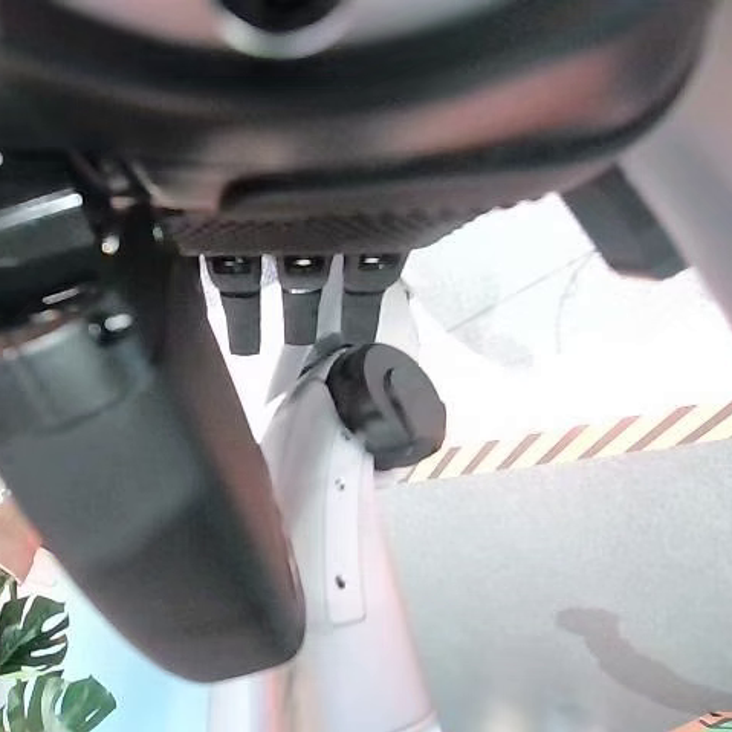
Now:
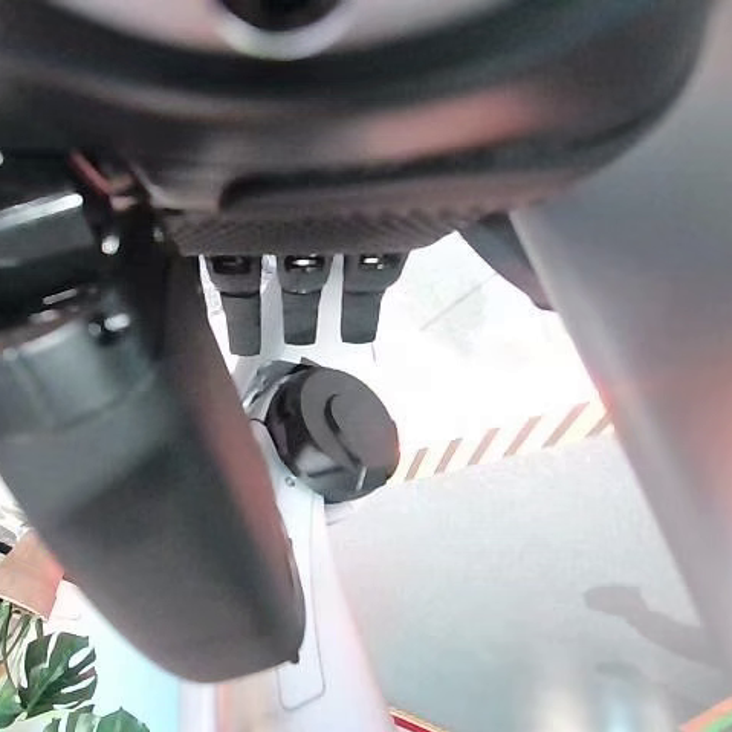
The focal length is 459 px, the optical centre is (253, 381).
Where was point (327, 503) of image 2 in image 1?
[376, 468]
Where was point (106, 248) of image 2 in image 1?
on the gripper
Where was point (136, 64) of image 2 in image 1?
on the gripper
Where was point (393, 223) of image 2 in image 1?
on the gripper
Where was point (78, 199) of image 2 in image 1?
on the gripper
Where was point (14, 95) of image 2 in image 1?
on the gripper
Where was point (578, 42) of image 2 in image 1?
on the gripper
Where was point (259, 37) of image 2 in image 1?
on the gripper
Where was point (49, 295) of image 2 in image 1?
on the gripper
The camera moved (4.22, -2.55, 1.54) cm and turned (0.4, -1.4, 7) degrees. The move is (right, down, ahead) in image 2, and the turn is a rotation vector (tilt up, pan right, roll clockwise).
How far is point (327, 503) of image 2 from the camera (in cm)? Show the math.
Same point in image 1: (376, 468)
Lens distortion: small
With the camera's turn undone = (376, 468) rotated by (-0.4, 1.4, -7) degrees = (398, 455)
Disparity in x = 398 − 327 = 71 px
Pixels from centre = 398 − 253 = 145 px
Depth = (focal length × move right − pixels from centre × move ahead) / disparity = (459 × 4.22 − 145 × 1.54) / 71 = (1936.98 − 223.3) / 71 = 1713.68 / 71 = 24.1 cm
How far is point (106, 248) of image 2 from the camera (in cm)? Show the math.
Same point in image 1: it moves with the camera, so can't triangulate
Depth ≈ 5.6 cm
